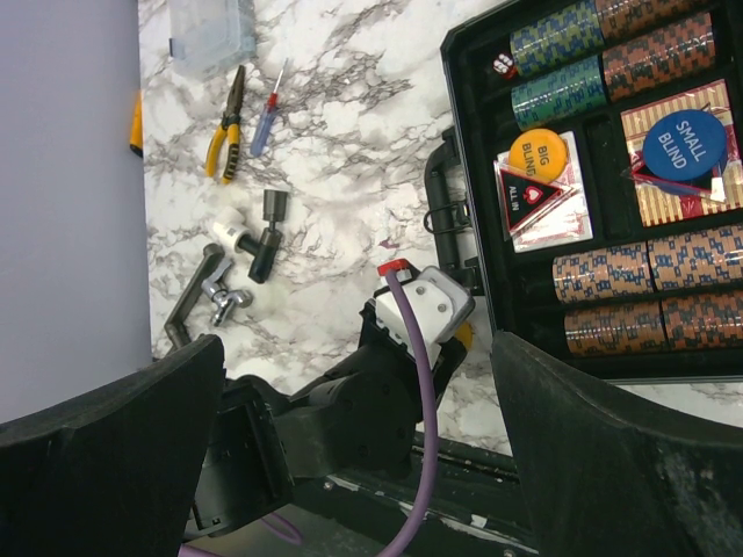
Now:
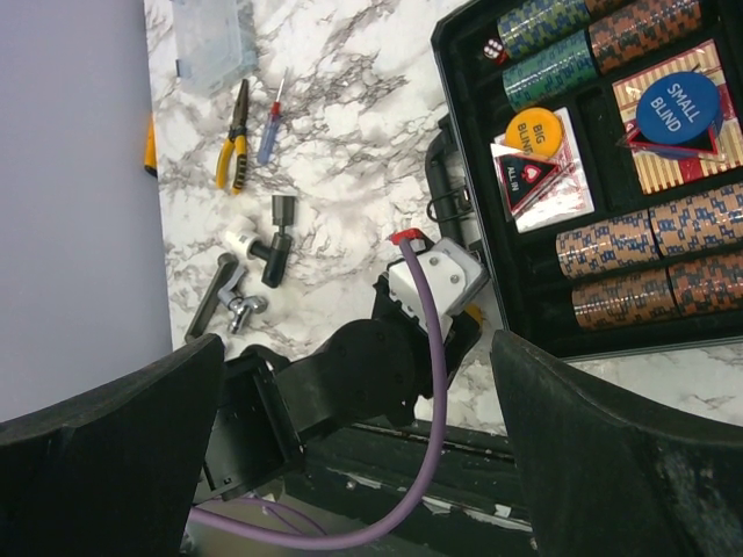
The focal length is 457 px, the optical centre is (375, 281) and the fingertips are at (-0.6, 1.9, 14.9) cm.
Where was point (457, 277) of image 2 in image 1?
[445, 306]
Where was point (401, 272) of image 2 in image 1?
[387, 301]
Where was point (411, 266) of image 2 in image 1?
[397, 297]
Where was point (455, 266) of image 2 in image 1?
[442, 295]
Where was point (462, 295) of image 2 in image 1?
[450, 323]
